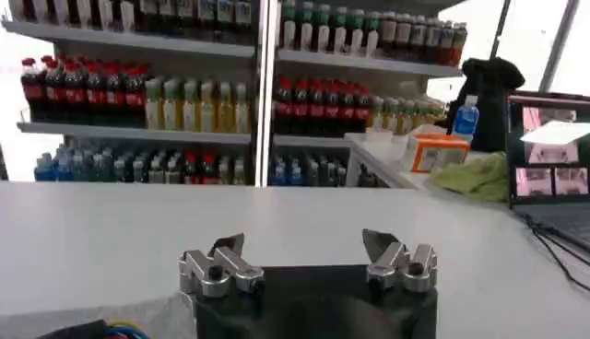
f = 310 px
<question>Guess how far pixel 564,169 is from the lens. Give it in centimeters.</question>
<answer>67.6 cm</answer>
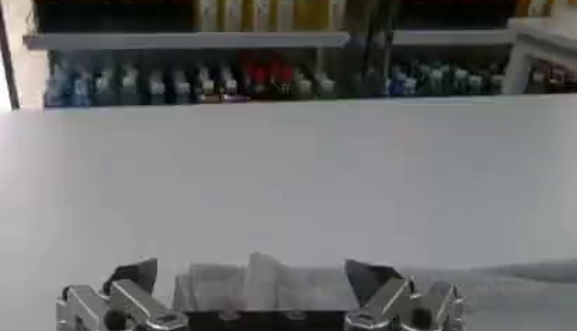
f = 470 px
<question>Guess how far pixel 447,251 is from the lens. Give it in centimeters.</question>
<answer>33.6 cm</answer>
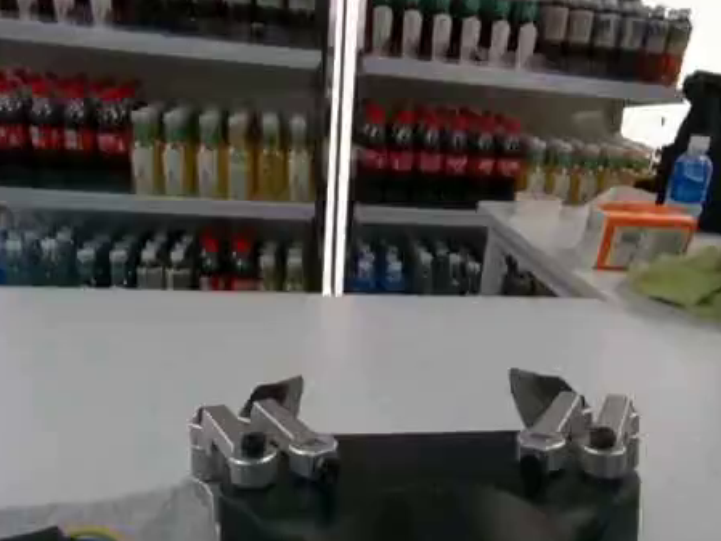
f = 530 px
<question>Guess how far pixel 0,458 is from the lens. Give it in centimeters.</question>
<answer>37.0 cm</answer>
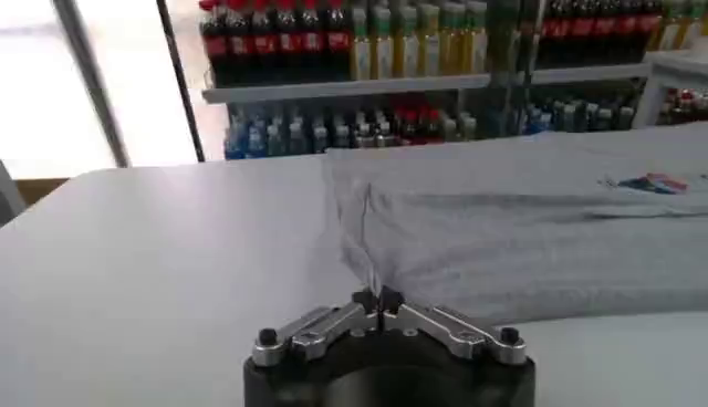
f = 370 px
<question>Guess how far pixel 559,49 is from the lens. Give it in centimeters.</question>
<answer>115.9 cm</answer>
